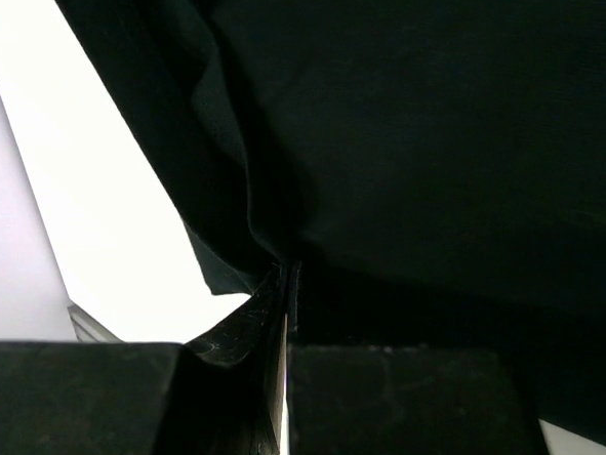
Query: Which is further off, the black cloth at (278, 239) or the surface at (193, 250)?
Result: The surface at (193, 250)
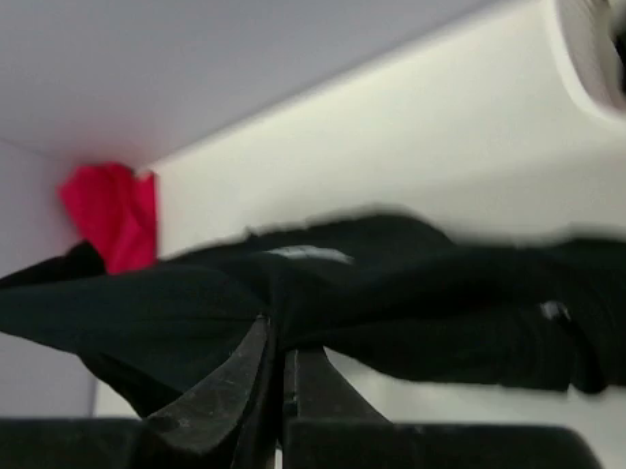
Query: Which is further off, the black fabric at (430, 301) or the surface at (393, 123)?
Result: The surface at (393, 123)
